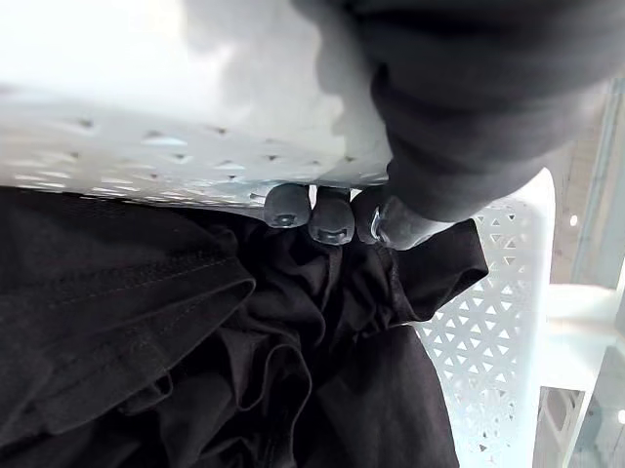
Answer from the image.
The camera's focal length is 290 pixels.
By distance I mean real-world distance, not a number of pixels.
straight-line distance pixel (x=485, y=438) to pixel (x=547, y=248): 0.135 m
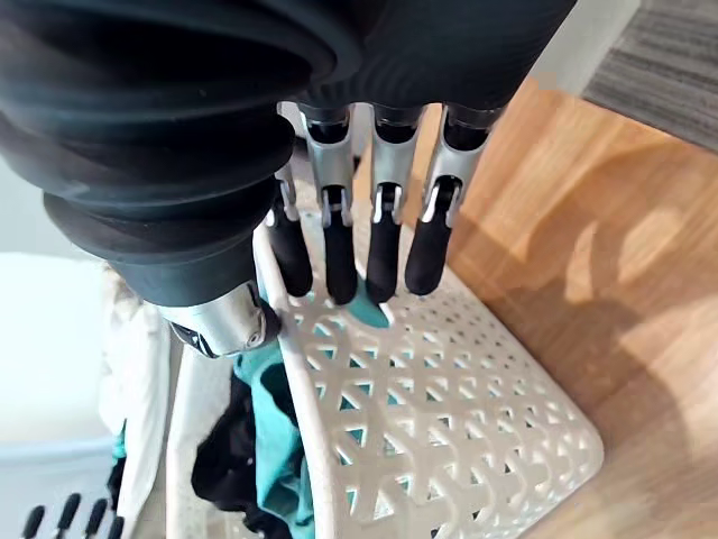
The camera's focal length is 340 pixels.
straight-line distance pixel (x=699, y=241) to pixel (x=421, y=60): 0.146 m
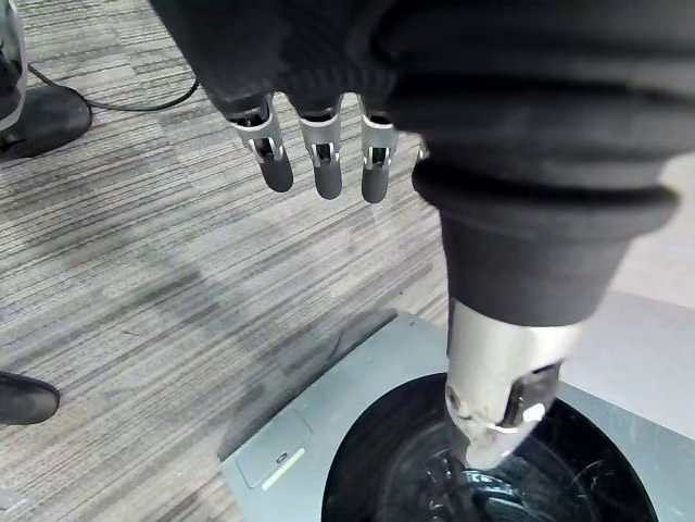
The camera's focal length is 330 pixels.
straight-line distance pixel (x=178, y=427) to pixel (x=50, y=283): 0.312 m
